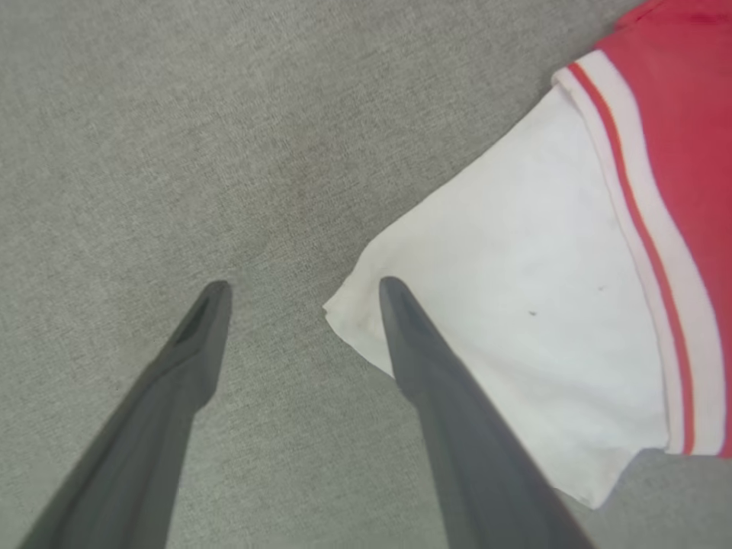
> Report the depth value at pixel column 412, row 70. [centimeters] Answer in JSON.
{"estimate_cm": 15}
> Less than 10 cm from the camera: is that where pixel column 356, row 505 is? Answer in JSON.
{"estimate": false}
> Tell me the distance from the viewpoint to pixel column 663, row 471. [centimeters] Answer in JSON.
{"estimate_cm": 17}
